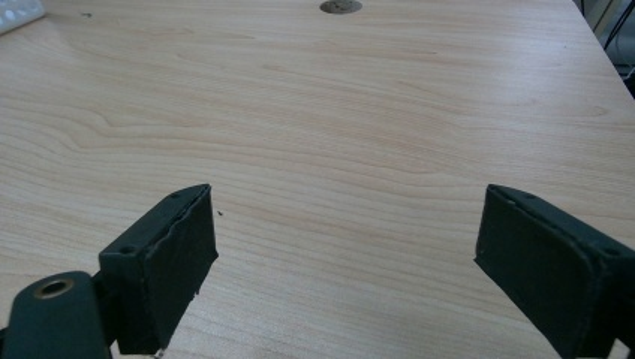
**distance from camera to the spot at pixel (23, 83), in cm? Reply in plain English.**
The spot at pixel (23, 83) has a depth from the camera of 28.2 centimetres.

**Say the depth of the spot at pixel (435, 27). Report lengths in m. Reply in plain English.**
The camera is separated from the spot at pixel (435, 27) by 0.322 metres.

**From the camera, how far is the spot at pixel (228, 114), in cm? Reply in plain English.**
Relative to the camera, the spot at pixel (228, 114) sits at a depth of 23.3 centimetres.

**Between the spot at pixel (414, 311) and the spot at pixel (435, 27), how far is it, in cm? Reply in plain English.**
The spot at pixel (435, 27) and the spot at pixel (414, 311) sit about 29.1 centimetres from each other.

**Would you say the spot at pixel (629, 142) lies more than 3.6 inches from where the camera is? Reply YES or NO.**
YES.

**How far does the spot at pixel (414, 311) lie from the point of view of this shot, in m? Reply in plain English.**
Relative to the camera, the spot at pixel (414, 311) sits at a depth of 0.131 metres.

